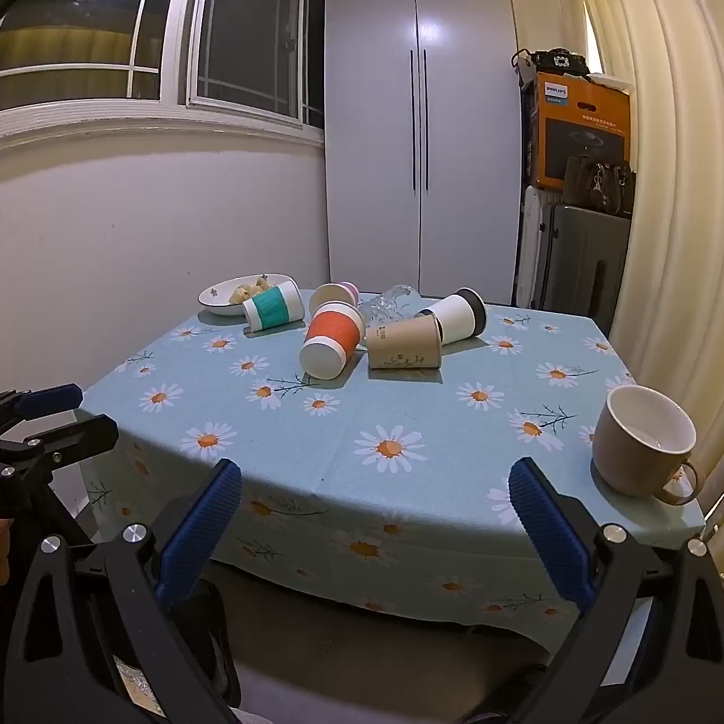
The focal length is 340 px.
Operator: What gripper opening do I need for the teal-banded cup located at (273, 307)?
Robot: 64 mm
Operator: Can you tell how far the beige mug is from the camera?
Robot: 197 mm
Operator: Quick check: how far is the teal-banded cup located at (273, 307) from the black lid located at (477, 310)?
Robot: 317 mm
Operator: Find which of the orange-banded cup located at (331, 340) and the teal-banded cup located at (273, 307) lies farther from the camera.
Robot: the teal-banded cup
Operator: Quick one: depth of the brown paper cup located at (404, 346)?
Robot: 403 mm
